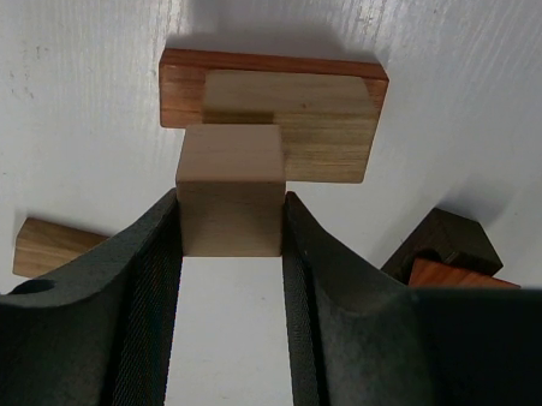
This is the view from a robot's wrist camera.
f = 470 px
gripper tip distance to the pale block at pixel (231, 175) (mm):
26
